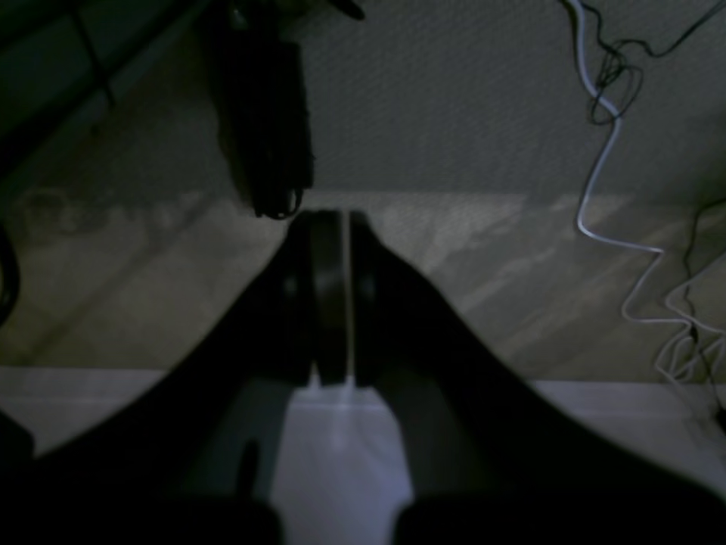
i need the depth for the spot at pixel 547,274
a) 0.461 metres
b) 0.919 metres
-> b) 0.919 metres
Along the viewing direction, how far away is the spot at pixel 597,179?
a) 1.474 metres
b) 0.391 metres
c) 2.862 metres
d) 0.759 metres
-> d) 0.759 metres
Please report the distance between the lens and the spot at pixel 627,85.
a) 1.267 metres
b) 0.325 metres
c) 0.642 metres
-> c) 0.642 metres
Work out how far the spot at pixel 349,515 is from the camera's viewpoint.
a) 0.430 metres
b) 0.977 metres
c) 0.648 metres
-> b) 0.977 metres
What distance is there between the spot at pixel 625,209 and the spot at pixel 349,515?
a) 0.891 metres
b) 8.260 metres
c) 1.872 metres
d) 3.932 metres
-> a) 0.891 metres
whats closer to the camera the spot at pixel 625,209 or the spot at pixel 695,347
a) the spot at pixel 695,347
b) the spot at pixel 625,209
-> b) the spot at pixel 625,209
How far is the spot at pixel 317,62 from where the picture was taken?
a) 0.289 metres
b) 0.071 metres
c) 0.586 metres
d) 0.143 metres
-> c) 0.586 metres
